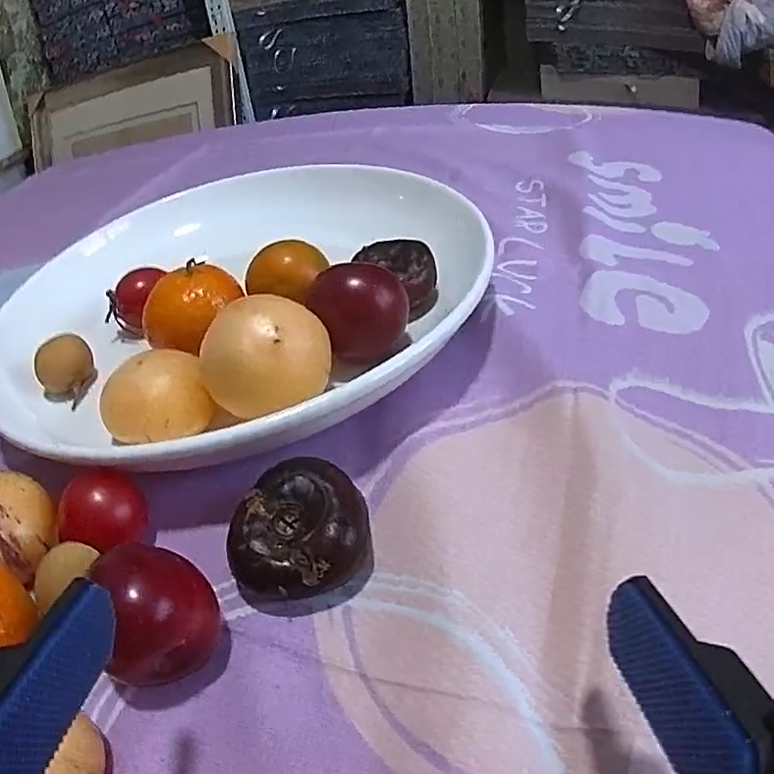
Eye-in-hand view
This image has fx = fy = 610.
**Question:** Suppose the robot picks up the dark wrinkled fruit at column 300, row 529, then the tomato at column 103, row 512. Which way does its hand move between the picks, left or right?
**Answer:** left

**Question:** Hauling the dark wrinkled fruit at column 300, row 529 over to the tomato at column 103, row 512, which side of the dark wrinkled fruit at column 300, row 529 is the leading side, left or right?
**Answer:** left

